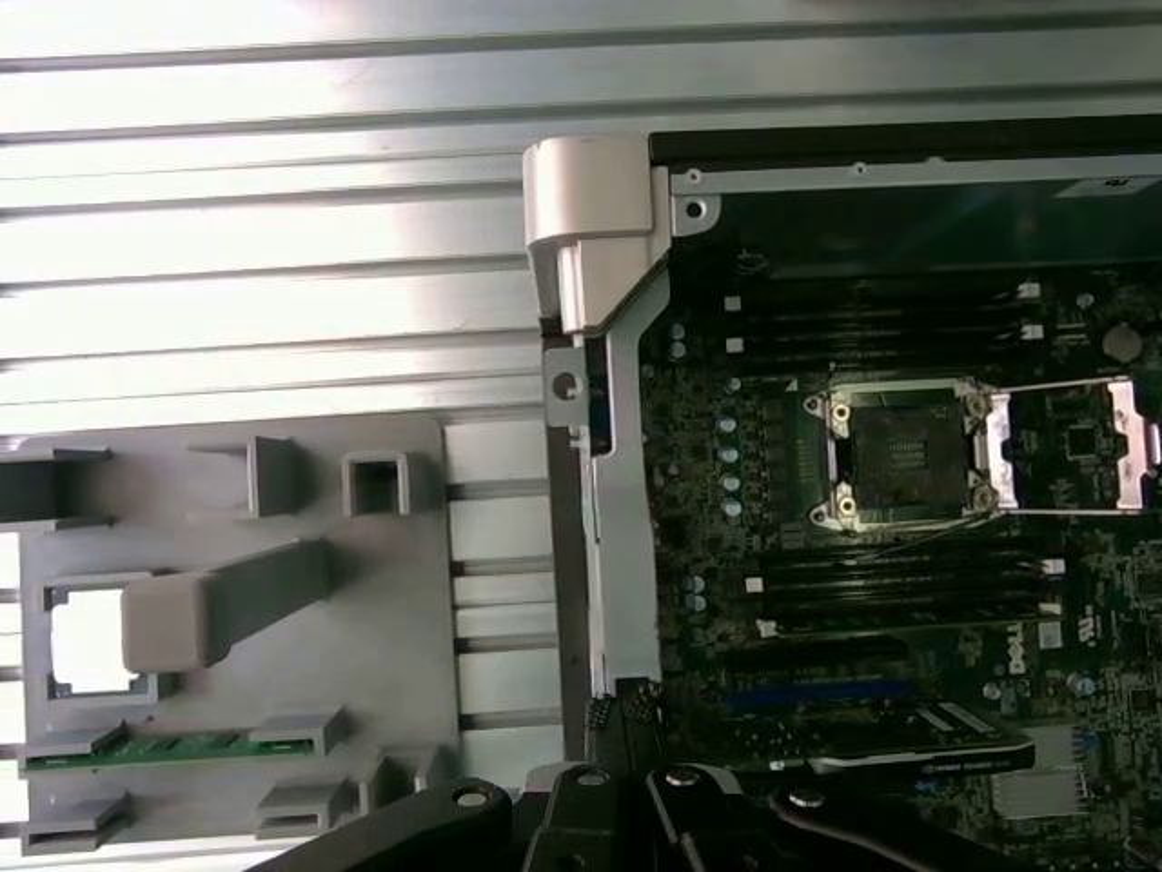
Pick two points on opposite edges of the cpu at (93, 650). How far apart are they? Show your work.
Physical size ≈ 5.1 cm
Endpoints: (91, 589), (96, 692)
Apparent size = sqrt((96 - 91)^2 + (692 - 589)^2) = 103 px
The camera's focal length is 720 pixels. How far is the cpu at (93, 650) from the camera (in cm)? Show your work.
Distance = focal length * physical size / apparent size = 720 * 5.1 / 103 = 35.7 cm
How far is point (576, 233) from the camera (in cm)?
21.0
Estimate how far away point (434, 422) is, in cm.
37.3
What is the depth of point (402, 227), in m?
0.379
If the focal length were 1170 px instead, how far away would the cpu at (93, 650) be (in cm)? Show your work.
Distance = focal length * physical size / apparent size = 1170 * 5.1 / 103 = 57.9 cm
